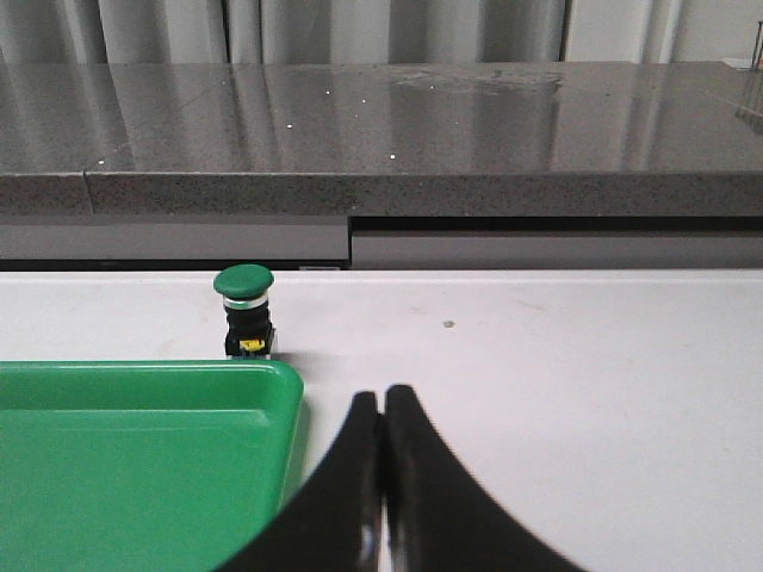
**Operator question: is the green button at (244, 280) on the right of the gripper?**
no

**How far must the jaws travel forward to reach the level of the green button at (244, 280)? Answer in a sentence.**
For the fingertips to be even with the green button at (244, 280), the arm must advance 25.8 centimetres.

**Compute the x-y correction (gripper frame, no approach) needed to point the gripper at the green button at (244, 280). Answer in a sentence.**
Aligning the claw with the green button at (244, 280) in the end effector's frame takes 9.2 centimetres to the left and 6.9 centimetres down.

